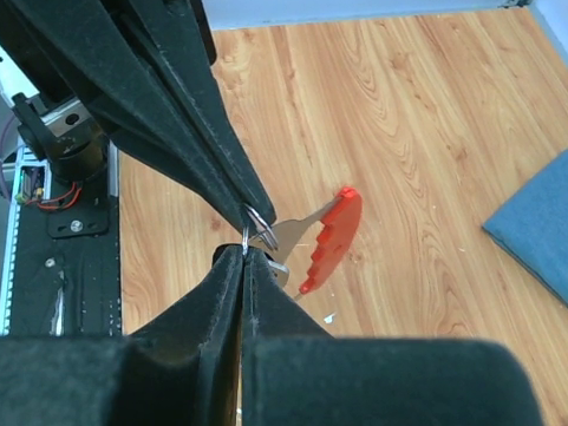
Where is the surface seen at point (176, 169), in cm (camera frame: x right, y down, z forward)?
(-4.3, -1.7, 18.0)

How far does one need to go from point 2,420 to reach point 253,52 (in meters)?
0.726

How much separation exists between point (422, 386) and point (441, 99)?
720 millimetres

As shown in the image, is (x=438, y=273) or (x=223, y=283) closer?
(x=223, y=283)

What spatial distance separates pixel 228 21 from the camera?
786 millimetres

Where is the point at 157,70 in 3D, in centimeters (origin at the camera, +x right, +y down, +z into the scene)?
(-4.0, -4.5, 14.2)

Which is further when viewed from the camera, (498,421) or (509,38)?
(509,38)

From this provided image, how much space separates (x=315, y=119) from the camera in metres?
0.653

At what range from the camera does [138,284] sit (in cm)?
51.8

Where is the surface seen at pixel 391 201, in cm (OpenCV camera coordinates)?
(13.8, -1.6, 60.0)

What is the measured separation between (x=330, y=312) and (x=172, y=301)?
177 mm

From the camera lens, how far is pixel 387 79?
2.299 ft

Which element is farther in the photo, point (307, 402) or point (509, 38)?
point (509, 38)

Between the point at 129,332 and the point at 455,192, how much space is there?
44.0cm

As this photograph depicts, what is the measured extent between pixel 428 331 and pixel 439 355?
52.6 centimetres

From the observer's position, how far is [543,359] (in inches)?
20.48

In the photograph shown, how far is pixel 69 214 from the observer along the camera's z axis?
0.543 meters

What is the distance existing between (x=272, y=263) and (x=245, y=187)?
1.38 inches

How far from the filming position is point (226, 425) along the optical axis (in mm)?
71

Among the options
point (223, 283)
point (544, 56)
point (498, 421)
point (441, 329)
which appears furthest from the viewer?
point (544, 56)

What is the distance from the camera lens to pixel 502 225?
22.72 inches

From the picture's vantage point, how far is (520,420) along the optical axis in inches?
1.24

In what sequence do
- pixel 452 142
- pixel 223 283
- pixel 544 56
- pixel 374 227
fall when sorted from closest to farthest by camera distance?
pixel 223 283 → pixel 374 227 → pixel 452 142 → pixel 544 56
